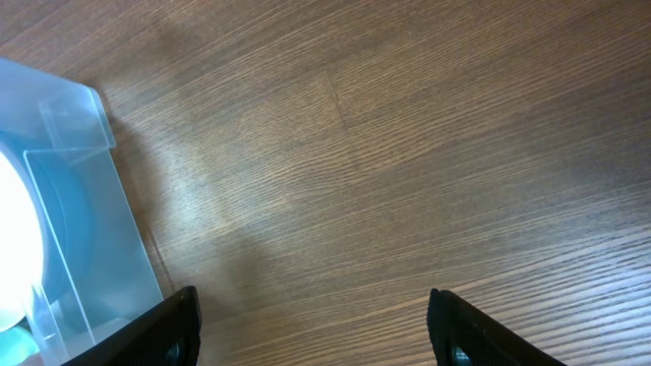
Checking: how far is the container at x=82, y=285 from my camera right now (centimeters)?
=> 25
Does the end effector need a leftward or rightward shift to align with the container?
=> left
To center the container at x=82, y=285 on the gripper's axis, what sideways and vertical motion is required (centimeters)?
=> 18 to the left, then 10 down
